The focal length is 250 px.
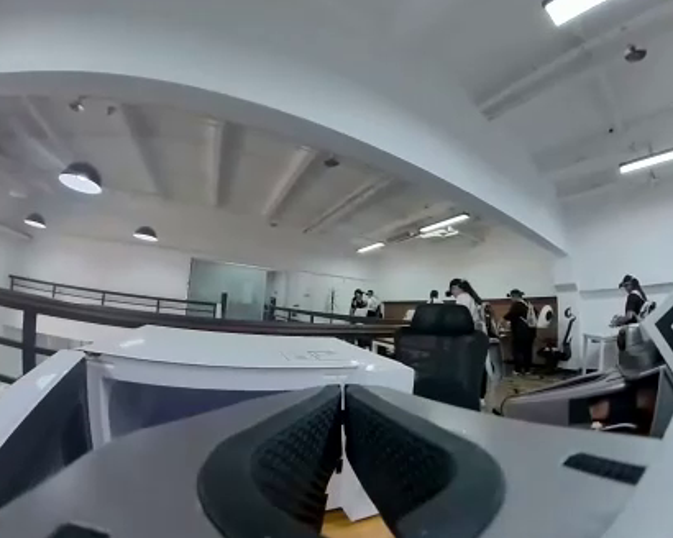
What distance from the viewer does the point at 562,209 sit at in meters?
3.39

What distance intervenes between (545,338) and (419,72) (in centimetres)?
448.6

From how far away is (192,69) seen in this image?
1.04m

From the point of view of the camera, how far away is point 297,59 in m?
1.37

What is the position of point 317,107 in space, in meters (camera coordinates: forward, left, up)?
(1.390, 0.124, 1.025)

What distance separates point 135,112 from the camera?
2.73 meters

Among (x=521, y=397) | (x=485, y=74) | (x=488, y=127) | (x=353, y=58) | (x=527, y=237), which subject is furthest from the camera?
(x=527, y=237)

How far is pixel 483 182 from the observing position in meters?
2.17

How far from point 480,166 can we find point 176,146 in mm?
4692

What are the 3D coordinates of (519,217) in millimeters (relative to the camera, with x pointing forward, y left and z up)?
(2459, -2150, 603)

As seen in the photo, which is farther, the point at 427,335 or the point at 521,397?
the point at 427,335

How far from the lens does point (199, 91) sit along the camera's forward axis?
1.07 m

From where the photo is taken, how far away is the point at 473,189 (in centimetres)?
206.6

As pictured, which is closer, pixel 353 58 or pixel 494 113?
pixel 353 58

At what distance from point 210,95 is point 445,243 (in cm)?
475.2

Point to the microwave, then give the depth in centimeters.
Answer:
(228, 378), 26.8 centimeters

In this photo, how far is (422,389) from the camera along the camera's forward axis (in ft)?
3.95

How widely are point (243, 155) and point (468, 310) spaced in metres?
4.43
